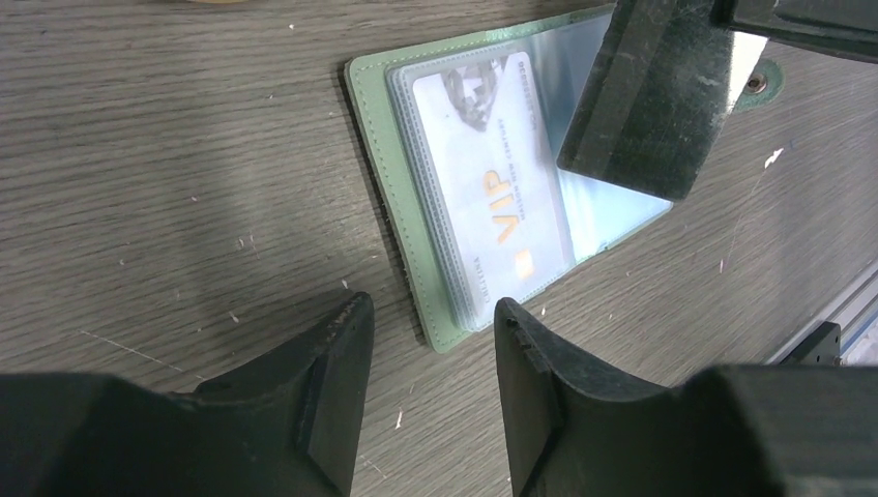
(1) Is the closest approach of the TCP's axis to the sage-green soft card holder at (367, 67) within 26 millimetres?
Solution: no
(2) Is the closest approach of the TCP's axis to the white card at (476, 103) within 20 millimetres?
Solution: no
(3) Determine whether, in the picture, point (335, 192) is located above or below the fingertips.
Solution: above
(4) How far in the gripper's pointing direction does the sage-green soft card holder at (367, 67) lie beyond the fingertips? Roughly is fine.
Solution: about 5 centimetres
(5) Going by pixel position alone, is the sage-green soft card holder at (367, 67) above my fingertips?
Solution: yes
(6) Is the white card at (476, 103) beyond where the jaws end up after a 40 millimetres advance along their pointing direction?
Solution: yes
